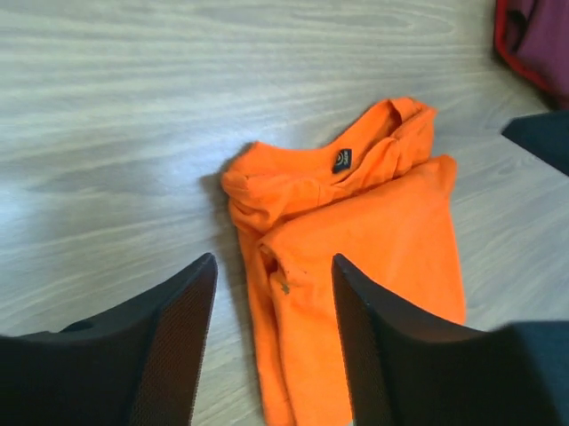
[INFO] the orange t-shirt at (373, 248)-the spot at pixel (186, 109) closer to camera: The spot at pixel (186, 109).
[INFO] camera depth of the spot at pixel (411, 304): 9.0 cm.
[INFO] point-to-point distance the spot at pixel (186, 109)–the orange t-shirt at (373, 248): 16.7 cm.
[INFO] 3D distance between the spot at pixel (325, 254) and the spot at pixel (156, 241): 11.1 cm.
